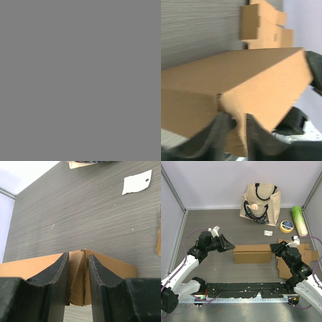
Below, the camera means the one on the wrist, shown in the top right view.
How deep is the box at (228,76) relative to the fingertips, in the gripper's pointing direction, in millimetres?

58

